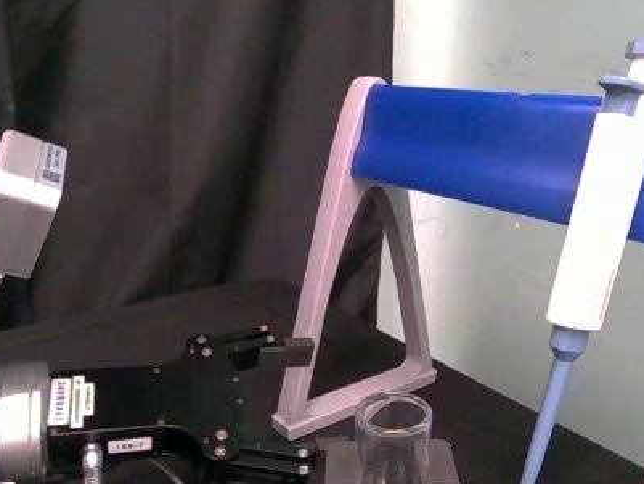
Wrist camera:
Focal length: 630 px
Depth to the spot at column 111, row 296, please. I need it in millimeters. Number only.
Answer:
802
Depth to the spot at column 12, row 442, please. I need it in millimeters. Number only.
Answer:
295
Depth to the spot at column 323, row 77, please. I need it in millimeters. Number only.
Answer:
845
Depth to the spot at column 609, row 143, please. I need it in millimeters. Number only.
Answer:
286
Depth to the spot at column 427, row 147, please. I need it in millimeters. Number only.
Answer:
419
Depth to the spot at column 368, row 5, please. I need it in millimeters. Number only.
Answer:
840
